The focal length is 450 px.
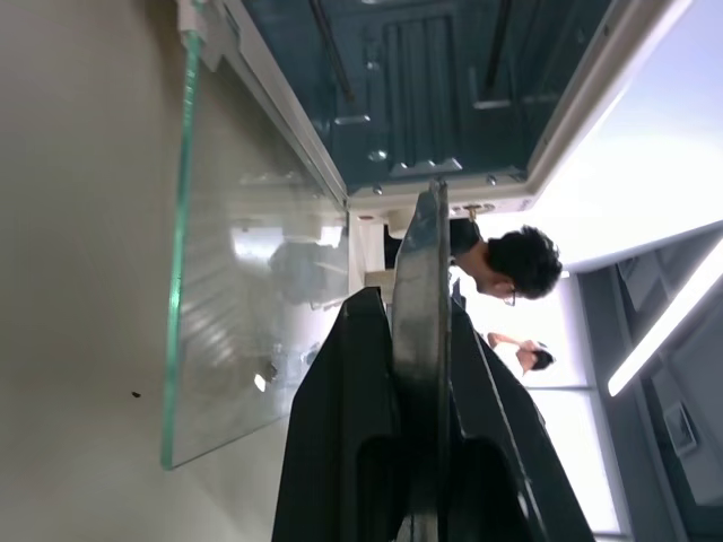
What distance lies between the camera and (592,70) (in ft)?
0.715

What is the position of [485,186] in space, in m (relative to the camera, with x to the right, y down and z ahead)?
(0.102, -0.071, 0.368)

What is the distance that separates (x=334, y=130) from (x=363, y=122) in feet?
0.079

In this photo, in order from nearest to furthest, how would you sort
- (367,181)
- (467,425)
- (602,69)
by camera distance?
1. (467,425)
2. (602,69)
3. (367,181)

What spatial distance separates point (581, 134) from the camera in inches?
10.84

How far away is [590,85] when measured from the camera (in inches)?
8.88

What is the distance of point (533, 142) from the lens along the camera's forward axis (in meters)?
0.356

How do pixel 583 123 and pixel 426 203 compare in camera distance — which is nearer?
pixel 426 203

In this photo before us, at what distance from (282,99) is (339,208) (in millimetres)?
138

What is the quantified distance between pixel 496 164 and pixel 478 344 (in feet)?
1.065

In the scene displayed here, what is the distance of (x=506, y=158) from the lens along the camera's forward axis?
1.185ft

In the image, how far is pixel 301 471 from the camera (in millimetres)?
58

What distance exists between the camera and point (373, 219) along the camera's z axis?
41.4 centimetres

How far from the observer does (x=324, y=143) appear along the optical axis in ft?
1.123

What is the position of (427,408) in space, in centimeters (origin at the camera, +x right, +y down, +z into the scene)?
(0.9, 1.9, 6.2)

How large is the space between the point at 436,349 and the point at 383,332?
0.012 metres

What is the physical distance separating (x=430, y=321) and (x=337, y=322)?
2.0 centimetres

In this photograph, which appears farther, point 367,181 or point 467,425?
point 367,181

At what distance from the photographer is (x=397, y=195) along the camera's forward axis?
37.8 centimetres

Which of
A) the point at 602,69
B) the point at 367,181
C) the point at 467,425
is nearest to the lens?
the point at 467,425

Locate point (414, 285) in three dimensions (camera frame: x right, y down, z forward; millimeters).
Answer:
(8, 2, 69)

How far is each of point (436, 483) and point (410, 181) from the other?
1.101ft

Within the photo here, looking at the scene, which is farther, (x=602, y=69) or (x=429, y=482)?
(x=602, y=69)
